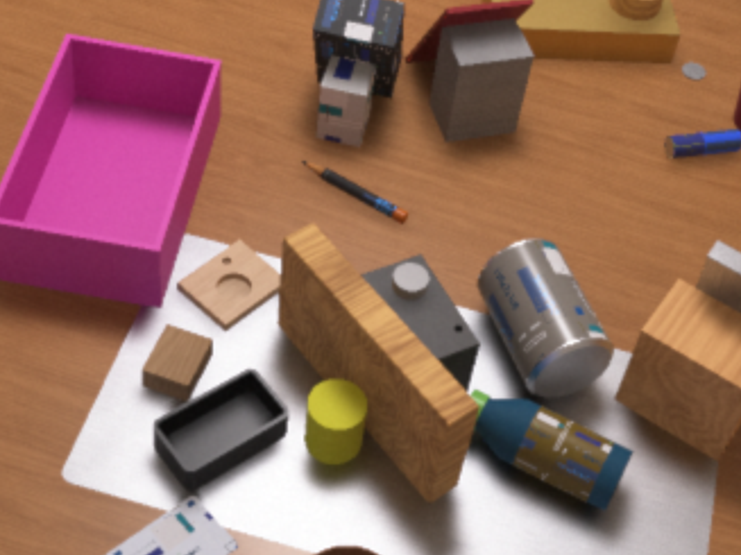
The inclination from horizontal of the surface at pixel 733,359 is 0 degrees.
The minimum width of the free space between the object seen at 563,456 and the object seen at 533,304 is 1.5 cm.
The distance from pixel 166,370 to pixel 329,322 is 13.2 cm.
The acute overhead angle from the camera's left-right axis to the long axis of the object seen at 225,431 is 38 degrees.
